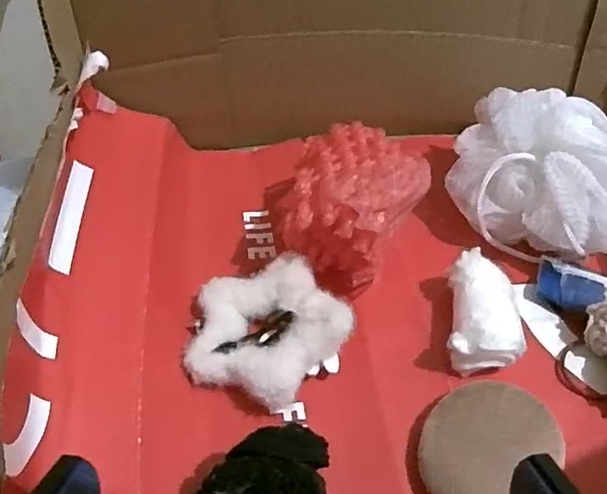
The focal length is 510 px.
[request] Find the distance between the spot at pixel (445, 41) and the camera. Use mm. No need to be exact. Return JSON.
[reply] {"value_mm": 252}
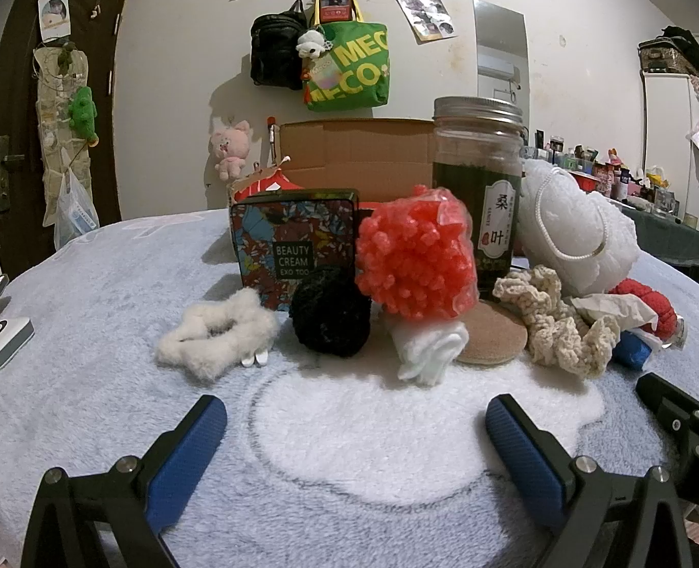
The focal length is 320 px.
[request] Find the distance between the spot at pixel (257, 92) and the camera. Use mm. No need to be exact. Return JSON.
[reply] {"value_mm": 1130}
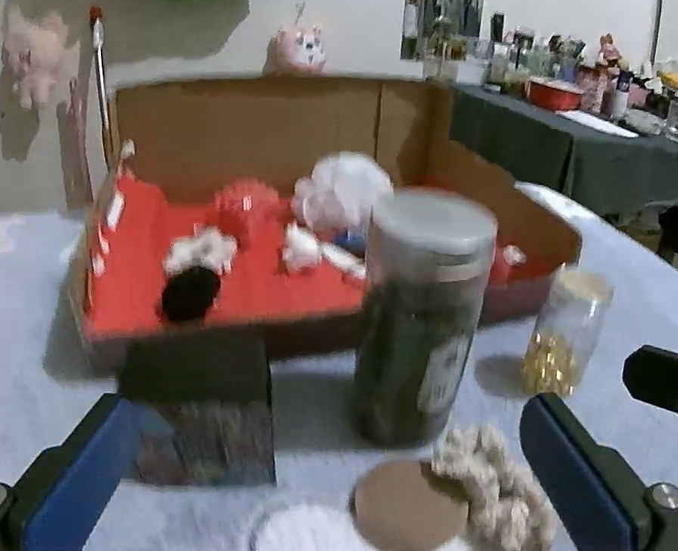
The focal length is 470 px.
[request] Find the distance between the spot at pixel (519, 19) and the camera. Use mm. No need to be exact. Return JSON.
[reply] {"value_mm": 1377}
